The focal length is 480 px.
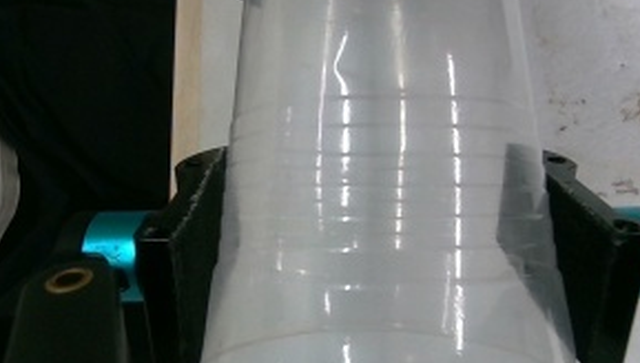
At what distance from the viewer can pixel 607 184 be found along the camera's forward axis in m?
0.18

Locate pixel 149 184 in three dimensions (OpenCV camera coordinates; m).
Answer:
(-0.121, 0.002, 0.342)

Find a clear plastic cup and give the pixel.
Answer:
[393, 193]

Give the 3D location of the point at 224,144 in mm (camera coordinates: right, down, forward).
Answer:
(-39, -15, 196)

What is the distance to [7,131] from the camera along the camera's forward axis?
32.7cm

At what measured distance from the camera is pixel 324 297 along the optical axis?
6.8 centimetres

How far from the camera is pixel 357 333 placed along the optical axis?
0.07 m

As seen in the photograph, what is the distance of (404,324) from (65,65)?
0.34m

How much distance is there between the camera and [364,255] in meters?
0.07

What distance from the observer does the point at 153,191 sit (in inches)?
13.51

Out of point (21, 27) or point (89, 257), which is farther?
point (21, 27)

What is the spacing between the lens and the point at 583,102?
7.28 inches

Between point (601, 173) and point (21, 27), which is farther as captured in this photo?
point (21, 27)

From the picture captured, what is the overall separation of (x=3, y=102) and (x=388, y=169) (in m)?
0.35

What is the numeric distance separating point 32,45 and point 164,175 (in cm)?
13.1

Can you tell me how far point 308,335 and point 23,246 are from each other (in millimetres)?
325

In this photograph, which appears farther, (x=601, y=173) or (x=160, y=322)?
(x=601, y=173)

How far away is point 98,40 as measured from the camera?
1.110 feet
